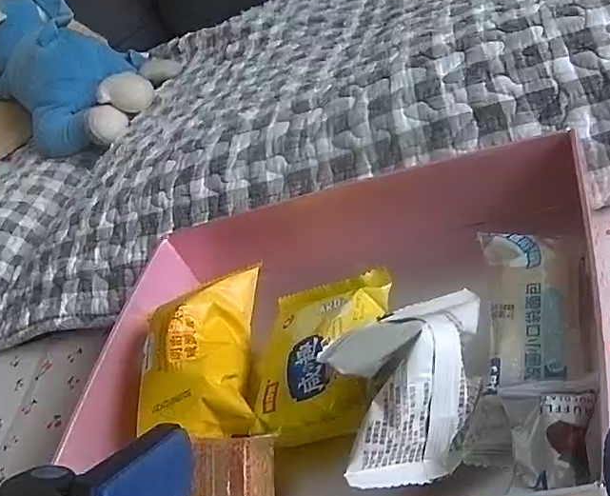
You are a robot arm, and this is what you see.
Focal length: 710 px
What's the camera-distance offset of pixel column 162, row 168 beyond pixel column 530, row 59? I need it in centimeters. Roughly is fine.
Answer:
15 centimeters
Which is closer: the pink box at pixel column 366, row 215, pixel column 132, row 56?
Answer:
The pink box at pixel column 366, row 215
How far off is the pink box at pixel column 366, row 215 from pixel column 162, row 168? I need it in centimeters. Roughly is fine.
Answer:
20 centimeters
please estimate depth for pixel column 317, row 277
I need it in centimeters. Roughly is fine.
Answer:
40 centimeters
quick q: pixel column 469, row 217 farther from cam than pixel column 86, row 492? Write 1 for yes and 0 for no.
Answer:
1
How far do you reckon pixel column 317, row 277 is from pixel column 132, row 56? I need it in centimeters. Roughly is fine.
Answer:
56 centimeters
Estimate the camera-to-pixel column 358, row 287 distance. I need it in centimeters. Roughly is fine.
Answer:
33 centimeters
